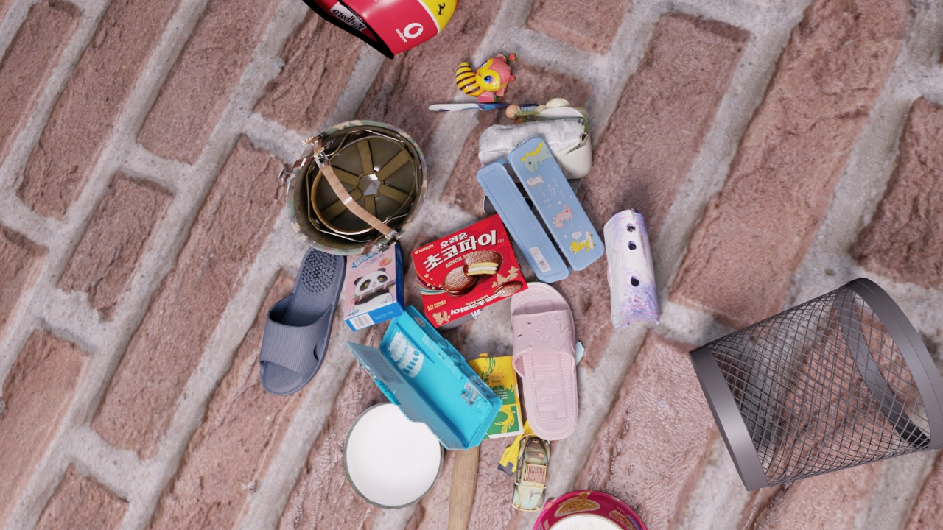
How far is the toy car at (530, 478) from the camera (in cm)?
97.9
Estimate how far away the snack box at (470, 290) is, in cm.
103.5
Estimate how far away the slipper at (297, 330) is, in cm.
109.0
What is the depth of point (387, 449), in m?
0.984
